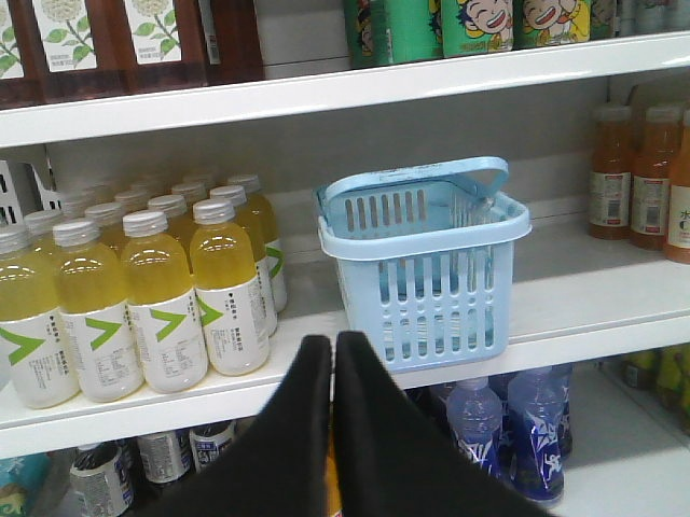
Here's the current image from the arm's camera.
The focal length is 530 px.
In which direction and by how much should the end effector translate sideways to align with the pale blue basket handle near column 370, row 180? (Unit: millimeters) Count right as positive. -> 40
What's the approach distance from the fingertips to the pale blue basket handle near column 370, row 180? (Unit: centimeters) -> 35.6
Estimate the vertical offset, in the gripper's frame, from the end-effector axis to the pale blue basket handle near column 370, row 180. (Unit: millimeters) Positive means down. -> 55
